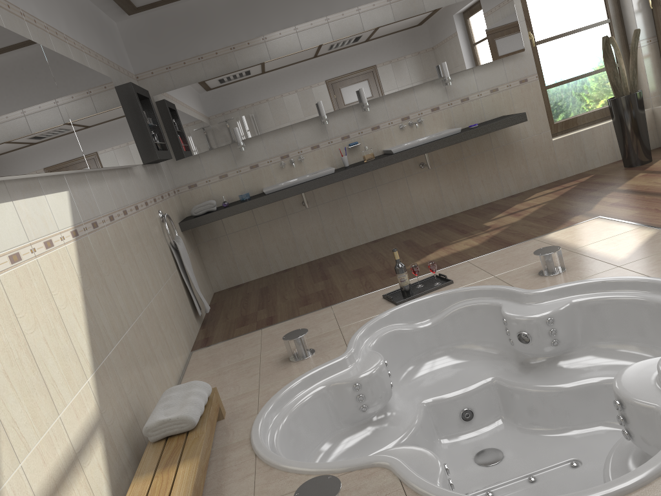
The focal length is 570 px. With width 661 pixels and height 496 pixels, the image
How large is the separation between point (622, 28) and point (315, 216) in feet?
11.9

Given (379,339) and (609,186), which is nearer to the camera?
(379,339)

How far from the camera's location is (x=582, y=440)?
278 cm

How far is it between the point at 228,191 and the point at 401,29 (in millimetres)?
2195

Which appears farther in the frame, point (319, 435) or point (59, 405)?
point (319, 435)

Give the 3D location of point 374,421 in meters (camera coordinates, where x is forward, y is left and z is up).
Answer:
(2.95, -0.22, -0.89)

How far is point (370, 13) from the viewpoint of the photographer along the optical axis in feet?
17.4

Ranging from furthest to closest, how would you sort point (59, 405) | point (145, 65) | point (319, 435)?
point (145, 65) → point (319, 435) → point (59, 405)

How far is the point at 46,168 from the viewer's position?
225 centimetres

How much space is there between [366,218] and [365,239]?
0.21 meters

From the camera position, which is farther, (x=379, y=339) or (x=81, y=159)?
(x=379, y=339)

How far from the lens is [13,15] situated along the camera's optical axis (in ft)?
8.77

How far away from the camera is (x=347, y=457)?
2796 mm

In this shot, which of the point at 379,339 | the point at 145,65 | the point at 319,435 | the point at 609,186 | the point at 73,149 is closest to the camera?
the point at 73,149

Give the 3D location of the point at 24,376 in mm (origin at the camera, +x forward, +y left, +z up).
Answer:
(1775, 948, -397)

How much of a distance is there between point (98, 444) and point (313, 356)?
4.19 ft

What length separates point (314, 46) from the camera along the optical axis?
528 cm

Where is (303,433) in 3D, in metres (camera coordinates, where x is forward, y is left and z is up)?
(2.74, 0.13, -0.89)

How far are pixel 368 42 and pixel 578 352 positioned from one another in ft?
11.4

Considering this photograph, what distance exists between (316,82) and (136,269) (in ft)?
9.02

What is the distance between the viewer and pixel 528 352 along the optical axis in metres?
2.97

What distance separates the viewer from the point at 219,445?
2459 millimetres

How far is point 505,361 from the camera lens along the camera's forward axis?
322 cm
